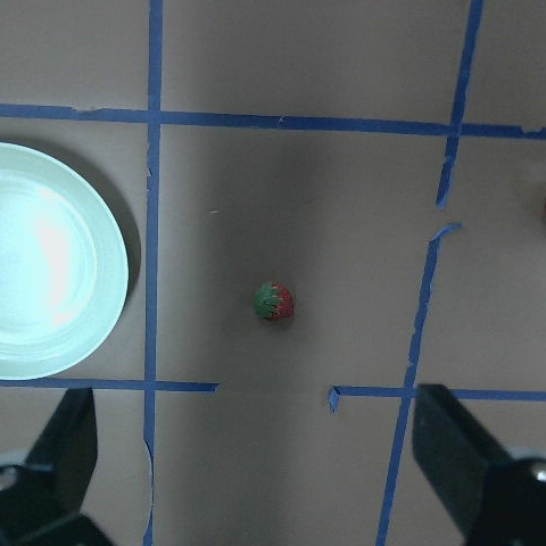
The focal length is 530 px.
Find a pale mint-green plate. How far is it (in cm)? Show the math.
Pixel: (2, 256)
Opposite edges: (2, 143), (2, 378)
Size in pixels = 378 - 143 = 235 px
Actual size: about 19.8 cm
Depth = focal length * actual size / size in pixels = 530 * 19.8 / 235 = 44.7 cm
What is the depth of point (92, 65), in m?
0.402
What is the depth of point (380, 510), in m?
0.535
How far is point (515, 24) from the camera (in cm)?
39.9
